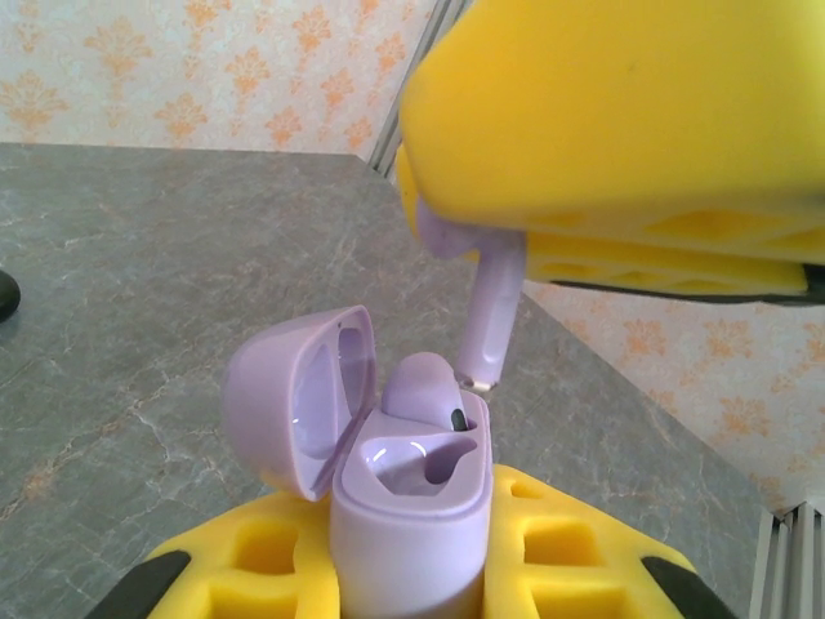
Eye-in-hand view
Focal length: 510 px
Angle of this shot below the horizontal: 32 degrees
